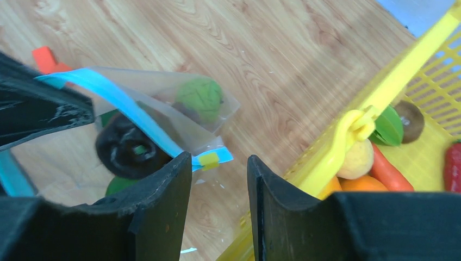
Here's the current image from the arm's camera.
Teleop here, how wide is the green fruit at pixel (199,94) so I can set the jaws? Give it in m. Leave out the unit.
0.065
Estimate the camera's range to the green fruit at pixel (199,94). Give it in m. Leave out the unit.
0.330
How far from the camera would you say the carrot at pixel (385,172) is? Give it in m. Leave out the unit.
0.350
